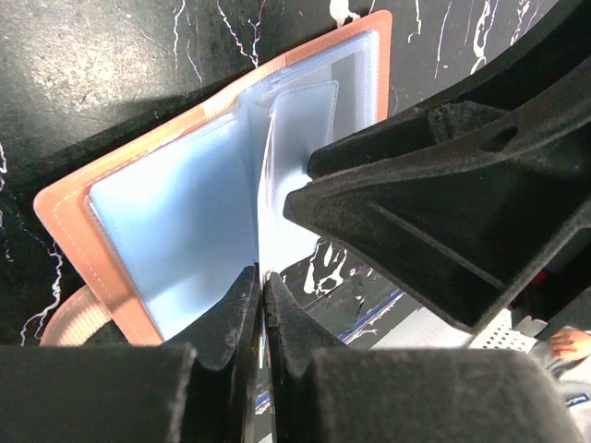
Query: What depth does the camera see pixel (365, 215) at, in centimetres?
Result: 14.1 cm or so.
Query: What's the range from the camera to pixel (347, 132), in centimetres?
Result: It's 18.8 cm away.
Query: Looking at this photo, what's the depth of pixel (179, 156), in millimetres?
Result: About 133 mm.
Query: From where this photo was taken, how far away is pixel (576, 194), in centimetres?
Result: It's roughly 10.0 cm from the lens.
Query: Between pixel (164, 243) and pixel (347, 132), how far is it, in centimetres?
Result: Best guess: 9.8 cm.
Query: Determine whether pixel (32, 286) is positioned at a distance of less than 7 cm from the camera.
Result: no
